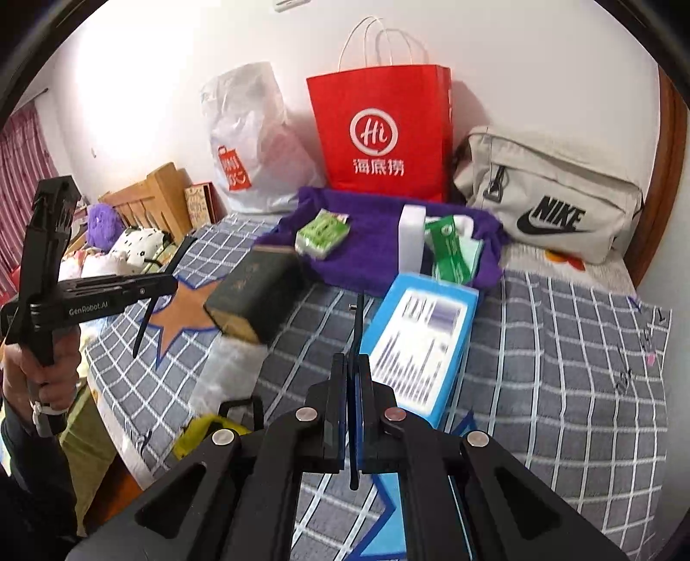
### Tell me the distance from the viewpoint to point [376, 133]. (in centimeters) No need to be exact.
The camera is 38 centimeters from point [376, 133].

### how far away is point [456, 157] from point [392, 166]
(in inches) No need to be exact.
My estimate is 5 inches.

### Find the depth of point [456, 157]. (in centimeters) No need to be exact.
It's roughly 42 centimeters from the lens.

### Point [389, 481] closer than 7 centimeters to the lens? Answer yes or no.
No

